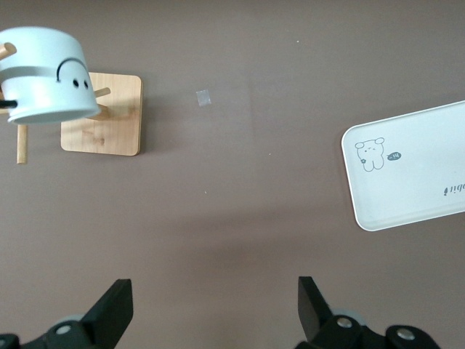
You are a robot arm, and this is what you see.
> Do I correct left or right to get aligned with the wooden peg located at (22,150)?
left
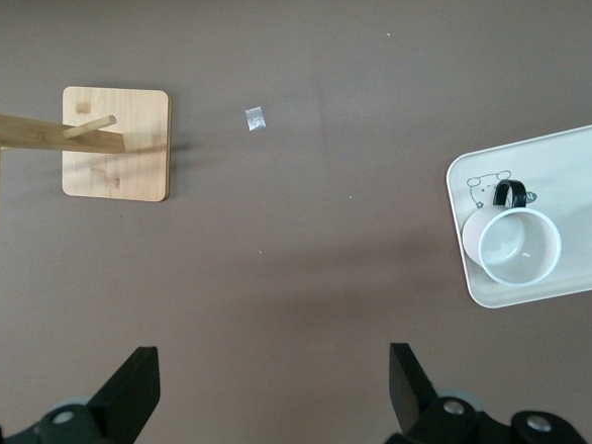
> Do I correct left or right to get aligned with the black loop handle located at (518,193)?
right
